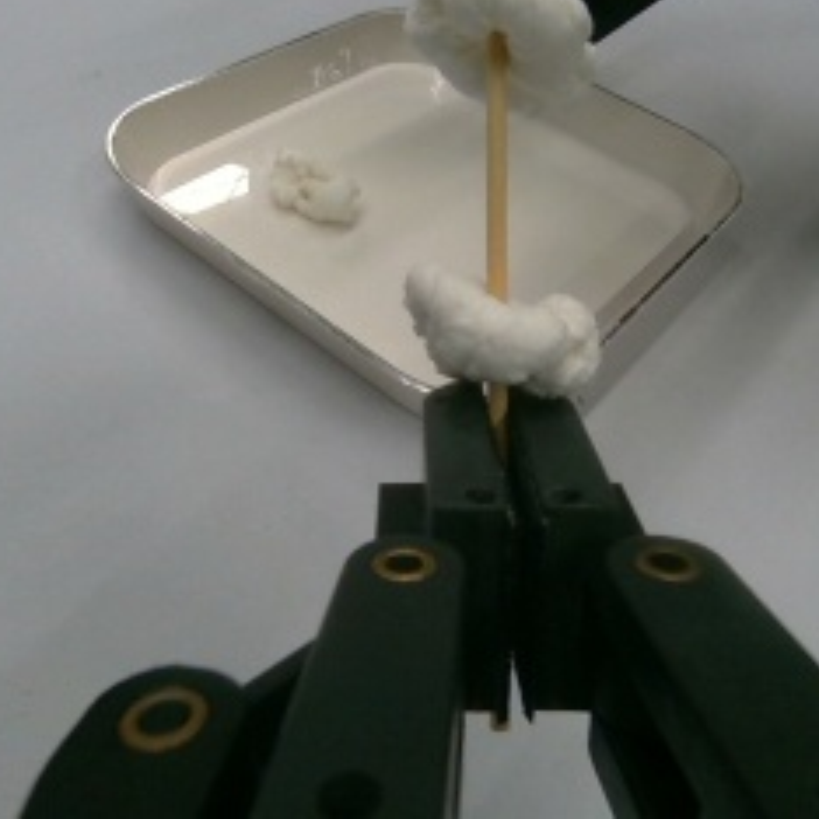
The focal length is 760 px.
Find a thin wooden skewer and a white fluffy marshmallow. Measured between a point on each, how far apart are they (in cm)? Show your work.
Thin wooden skewer: at (498, 64), depth ≈ 8.9 cm
White fluffy marshmallow: at (498, 341), depth ≈ 7.7 cm
Offset in the image plane ≈ 3.3 cm
Depth offset = 8.9 - 7.7 = 1.2 cm
Distance = sqrt(offset in the image plane^2 + depth offset^2) = sqrt(3.3^2 + 1.2^2) = 3.5 cm
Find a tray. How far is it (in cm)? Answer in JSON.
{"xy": [628, 190], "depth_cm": 25.2}
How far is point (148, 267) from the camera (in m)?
0.206
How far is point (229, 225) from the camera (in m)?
0.218
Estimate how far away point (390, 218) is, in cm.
22.8
